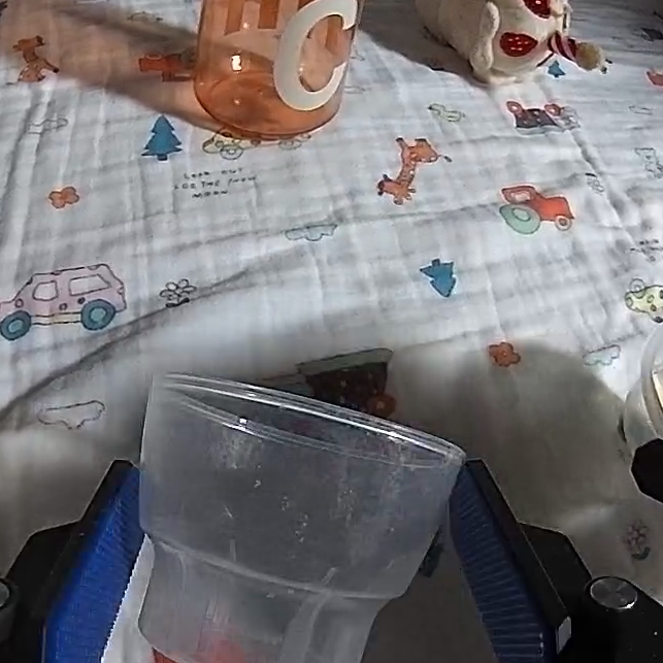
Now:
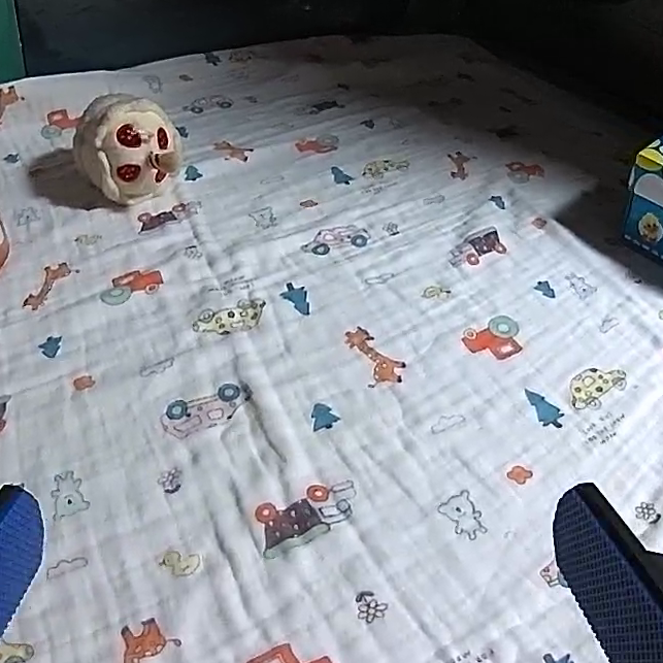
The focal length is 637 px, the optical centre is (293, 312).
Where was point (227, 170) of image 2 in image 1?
[588, 78]
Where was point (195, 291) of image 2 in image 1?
[611, 243]
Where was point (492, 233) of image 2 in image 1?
out of view
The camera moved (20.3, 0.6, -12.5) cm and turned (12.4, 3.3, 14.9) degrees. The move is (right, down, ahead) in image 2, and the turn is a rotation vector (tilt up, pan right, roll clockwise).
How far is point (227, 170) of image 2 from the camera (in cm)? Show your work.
In image 1: (588, 78)
Lens distortion: too large to triangulate
Depth by eye ≈ 55.1 cm
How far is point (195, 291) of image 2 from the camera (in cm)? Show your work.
In image 1: (611, 243)
Lens distortion: too large to triangulate
Depth by eye ≈ 42.6 cm
